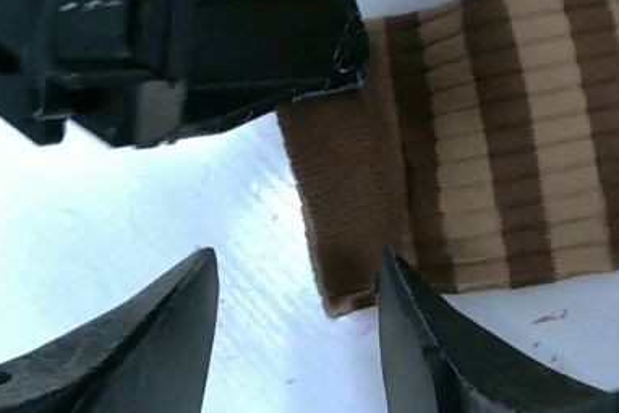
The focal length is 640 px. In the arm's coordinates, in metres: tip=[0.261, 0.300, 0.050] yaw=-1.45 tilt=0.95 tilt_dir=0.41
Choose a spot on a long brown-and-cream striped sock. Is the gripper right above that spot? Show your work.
Long brown-and-cream striped sock: pixel (613, 112)
Going straight down, the gripper lands at: (335, 258)
Error right in the image ≈ 0.070 m
Error up in the image ≈ 0.037 m
Image right, in the arm's axes = (cos(yaw), sin(yaw)) = (cos(-1.45), sin(-1.45)) = (0.121, -0.993)
Image up, in the arm's axes = (-sin(yaw), cos(yaw)) = (0.993, 0.121)
Move = error right · image right + error up · image up = 0.070 · (0.121, -0.993) + 0.037 · (0.993, 0.121) = (0.045, -0.065) m
Goal = tip + move = (0.261, 0.300) + (0.045, -0.065) = (0.306, 0.235) m
Length of the move = √(0.045² + (-0.065)²) = 0.079 m
Lined up (within 0.02 m)? 0.079 ≥ 0.02, so no
